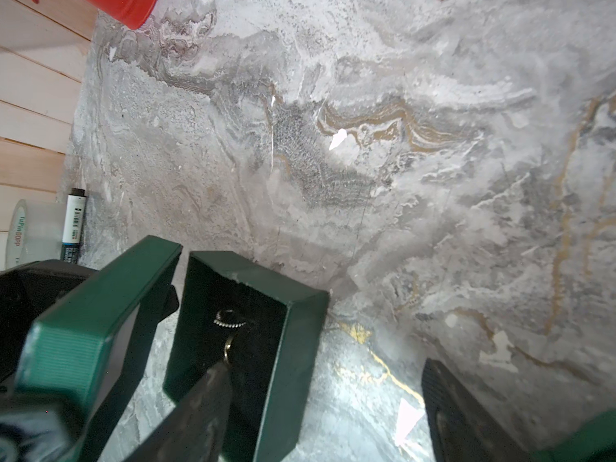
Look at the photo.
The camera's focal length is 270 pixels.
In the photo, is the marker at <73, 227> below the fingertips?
nope
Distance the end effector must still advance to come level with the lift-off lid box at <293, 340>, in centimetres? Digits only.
2.6
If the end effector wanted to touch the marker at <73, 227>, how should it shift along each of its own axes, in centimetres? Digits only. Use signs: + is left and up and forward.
32.0, -6.7, 23.3
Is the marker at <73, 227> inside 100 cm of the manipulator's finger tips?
yep
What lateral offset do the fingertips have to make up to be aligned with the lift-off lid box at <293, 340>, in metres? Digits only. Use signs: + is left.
0.018
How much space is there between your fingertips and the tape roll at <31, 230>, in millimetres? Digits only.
441
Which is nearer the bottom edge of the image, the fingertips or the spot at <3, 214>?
the fingertips
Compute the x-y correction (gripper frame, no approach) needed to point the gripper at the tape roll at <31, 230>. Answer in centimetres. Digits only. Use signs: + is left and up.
37.0, -7.0
